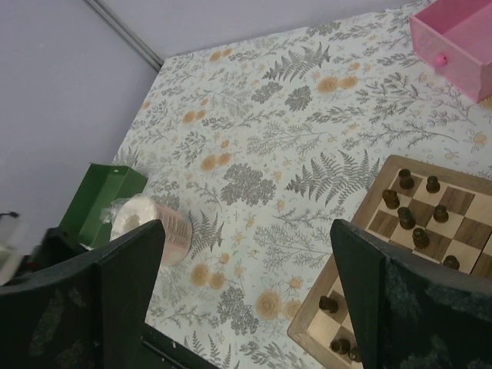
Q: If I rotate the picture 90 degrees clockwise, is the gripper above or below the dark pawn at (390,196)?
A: above
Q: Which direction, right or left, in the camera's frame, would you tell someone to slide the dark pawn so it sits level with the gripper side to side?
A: left
